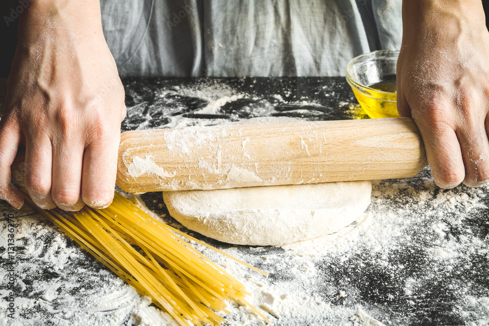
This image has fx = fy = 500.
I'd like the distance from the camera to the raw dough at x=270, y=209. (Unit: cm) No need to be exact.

~39 cm

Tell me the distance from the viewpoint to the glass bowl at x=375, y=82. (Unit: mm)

~547 mm

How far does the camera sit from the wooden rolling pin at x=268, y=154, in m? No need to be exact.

~0.39 m

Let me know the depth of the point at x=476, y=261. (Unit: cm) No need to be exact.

~37 cm

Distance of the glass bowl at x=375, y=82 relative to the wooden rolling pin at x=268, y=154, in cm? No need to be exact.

~22 cm

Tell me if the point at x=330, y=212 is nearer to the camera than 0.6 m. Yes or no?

yes

